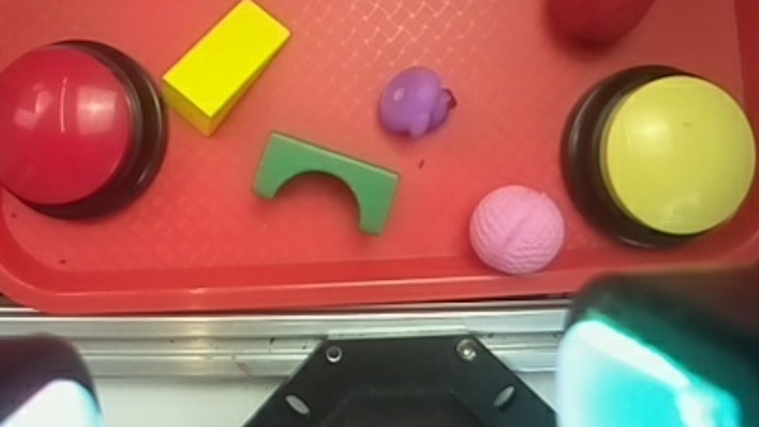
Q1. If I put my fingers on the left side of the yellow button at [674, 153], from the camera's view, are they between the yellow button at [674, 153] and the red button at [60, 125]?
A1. Yes.

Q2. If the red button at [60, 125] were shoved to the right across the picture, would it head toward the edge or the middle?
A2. The middle.

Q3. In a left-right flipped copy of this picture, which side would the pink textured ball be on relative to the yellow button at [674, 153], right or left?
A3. Right.

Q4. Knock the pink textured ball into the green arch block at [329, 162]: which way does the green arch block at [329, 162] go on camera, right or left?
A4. Left.

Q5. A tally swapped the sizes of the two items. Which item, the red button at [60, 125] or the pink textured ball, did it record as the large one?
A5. The pink textured ball.

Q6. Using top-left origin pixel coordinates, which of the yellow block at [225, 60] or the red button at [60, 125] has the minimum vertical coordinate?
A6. The yellow block.

